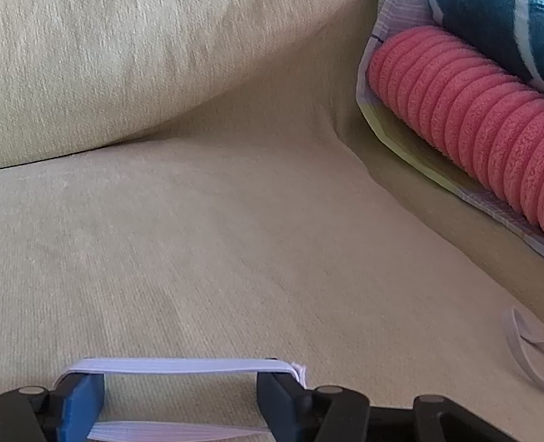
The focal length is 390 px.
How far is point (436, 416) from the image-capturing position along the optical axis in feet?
0.26

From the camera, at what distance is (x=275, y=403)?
106 mm

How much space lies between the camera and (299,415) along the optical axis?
0.293ft

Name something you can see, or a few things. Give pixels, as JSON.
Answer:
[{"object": "white elastic band", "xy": [179, 366]}, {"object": "sofa seat", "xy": [4, 263]}]

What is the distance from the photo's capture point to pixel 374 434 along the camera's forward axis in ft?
0.27

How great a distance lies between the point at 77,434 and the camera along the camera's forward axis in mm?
80

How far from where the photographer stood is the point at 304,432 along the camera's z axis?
85 millimetres
